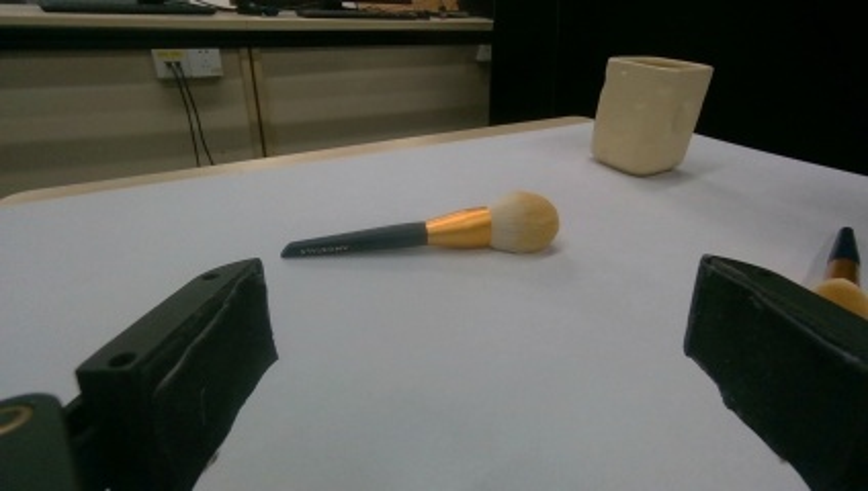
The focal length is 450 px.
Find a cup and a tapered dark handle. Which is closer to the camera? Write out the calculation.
Cup: at (656, 86), depth ≈ 42.1 cm
Tapered dark handle: at (402, 236), depth ≈ 30.5 cm
Comparison: 30.5 < 42.1
Answer: tapered dark handle
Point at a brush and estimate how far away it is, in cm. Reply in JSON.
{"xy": [510, 226], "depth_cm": 30.7}
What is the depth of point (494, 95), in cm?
148.6
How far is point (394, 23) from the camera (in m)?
1.281
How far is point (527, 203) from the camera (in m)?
0.309
